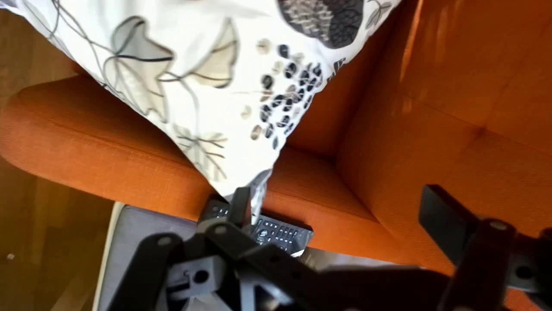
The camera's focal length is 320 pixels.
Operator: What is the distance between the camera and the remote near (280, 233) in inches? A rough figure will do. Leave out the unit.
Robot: 17
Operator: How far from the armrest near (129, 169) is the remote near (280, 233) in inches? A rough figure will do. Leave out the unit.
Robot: 8
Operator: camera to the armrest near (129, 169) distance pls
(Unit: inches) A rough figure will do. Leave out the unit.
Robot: 16
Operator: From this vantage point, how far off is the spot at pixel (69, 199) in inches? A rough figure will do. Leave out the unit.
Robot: 44
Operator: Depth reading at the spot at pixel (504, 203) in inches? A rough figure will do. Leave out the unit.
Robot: 14
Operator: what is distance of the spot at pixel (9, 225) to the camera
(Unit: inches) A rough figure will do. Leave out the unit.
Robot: 45
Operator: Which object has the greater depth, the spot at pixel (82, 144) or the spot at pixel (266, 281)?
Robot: spot at pixel (82, 144)
